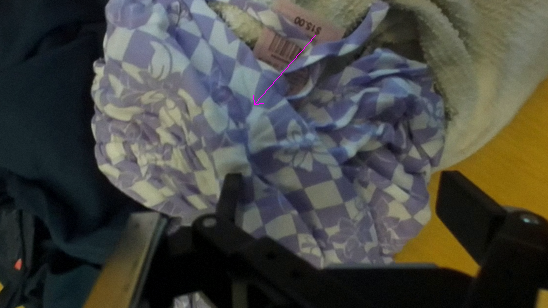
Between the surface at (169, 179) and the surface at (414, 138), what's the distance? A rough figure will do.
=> 13 centimetres
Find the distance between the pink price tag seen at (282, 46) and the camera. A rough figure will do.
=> 18 centimetres
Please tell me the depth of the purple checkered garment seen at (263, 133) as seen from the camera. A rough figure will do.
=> 16 centimetres
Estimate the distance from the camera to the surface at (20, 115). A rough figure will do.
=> 22 centimetres
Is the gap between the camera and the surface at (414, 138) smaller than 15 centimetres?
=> no
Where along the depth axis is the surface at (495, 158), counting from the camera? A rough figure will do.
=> 25 centimetres
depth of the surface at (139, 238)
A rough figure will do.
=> 10 centimetres
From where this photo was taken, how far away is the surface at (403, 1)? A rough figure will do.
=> 19 centimetres
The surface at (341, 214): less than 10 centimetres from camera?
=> no
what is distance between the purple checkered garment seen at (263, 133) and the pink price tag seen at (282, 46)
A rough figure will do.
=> 5 centimetres
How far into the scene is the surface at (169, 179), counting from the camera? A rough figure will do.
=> 17 centimetres
